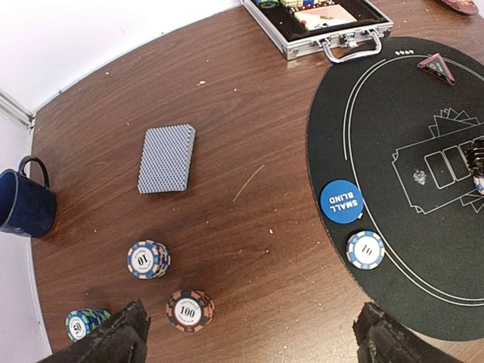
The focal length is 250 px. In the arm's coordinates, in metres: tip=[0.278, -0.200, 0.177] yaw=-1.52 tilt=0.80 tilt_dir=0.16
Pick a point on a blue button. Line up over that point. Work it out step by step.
Blue button: at (342, 200)
Where the gripper would land: (269, 298)
Offset right in the picture ≈ 0.082 m
Offset up in the picture ≈ 0.101 m
Picture right, in the arm's axes = (cos(yaw), sin(yaw)) = (cos(-1.52), sin(-1.52)) = (0.051, -0.999)
Picture up, in the arm's axes = (-sin(yaw), cos(yaw)) = (0.999, 0.051)
Move = offset right · picture right + offset up · picture up = 0.082 · (0.051, -0.999) + 0.101 · (0.999, 0.051) = (0.105, -0.077) m
New position = tip + move = (0.278, -0.200) + (0.105, -0.077) = (0.383, -0.277) m
Length of the move = √(0.105² + (-0.077)²) = 0.130 m
Already lined up (within 0.02 m)? 0.130 ≥ 0.02, so no
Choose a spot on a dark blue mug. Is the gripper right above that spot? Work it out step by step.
Dark blue mug: at (27, 203)
Where the gripper would land: (269, 298)
Offset right in the picture ≈ -0.316 m
Offset up in the picture ≈ 0.088 m
Picture right, in the arm's axes = (cos(yaw), sin(yaw)) = (cos(-1.52), sin(-1.52)) = (0.051, -0.999)
Picture up, in the arm's axes = (-sin(yaw), cos(yaw)) = (0.999, 0.051)
Move = offset right · picture right + offset up · picture up = -0.316 · (0.051, -0.999) + 0.088 · (0.999, 0.051) = (0.072, 0.320) m
New position = tip + move = (0.278, -0.200) + (0.072, 0.320) = (0.350, 0.120) m
Length of the move = √(0.072² + 0.320²) = 0.328 m
Lined up (within 0.02 m)? 0.328 ≥ 0.02, so no
